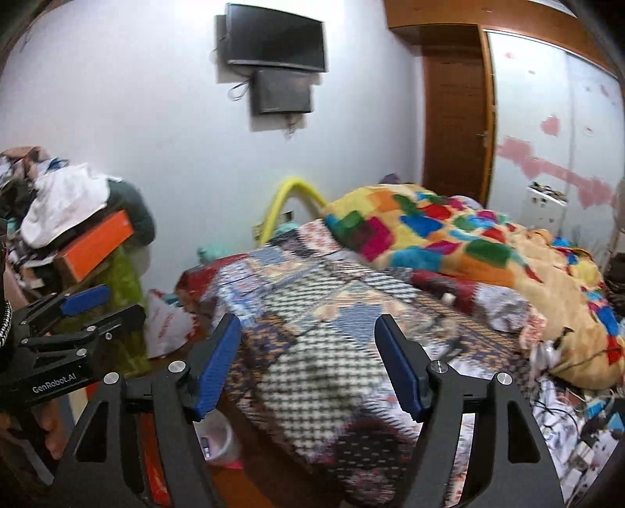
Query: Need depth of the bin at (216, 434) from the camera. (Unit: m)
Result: Around 0.629 meters.
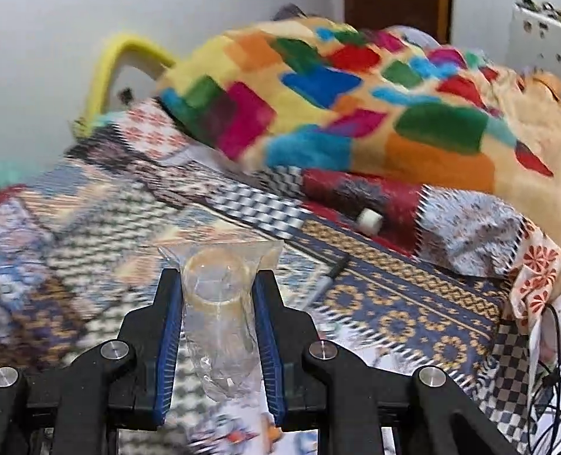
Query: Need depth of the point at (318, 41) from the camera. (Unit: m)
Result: Around 0.919 meters.
